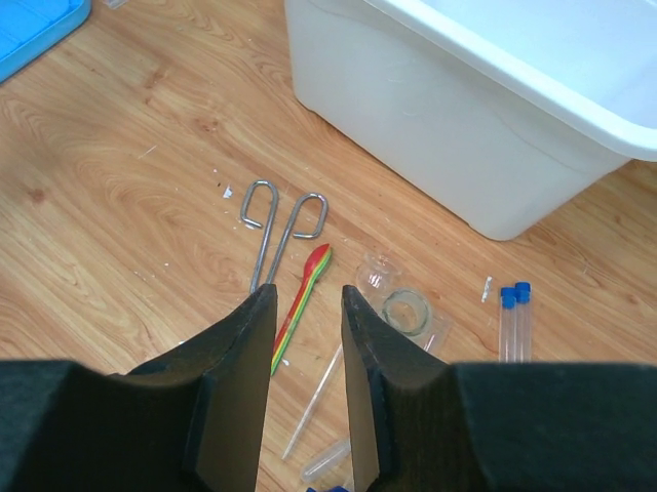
The surface at (47,80) further away than the surface at (423,84)?
yes

How far from the camera would you say the surface at (208,390) is?
About 6 cm from the camera.

Let me know the depth of the surface at (616,222).
Looks like 39 cm.

How far away does the surface at (183,24) sit from the point where this was shot?
That's 47 cm.

What's the depth of the surface at (437,81) in this frame?
Depth: 27 cm.

Not the pixel distance, the real one: how far is the surface at (208,390) from the surface at (47,80)?
Around 49 cm.

What's the range from the camera to the surface at (312,220)?
The depth is 37 cm.

